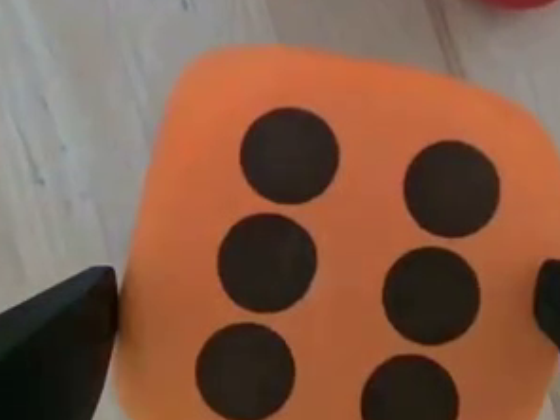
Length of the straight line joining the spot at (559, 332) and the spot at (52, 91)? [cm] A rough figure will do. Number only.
15
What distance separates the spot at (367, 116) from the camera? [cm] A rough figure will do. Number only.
10
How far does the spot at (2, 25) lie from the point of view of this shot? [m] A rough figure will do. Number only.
0.18
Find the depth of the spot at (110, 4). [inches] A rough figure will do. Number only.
7
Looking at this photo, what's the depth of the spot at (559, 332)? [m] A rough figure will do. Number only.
0.11
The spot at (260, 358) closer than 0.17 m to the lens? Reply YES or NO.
YES
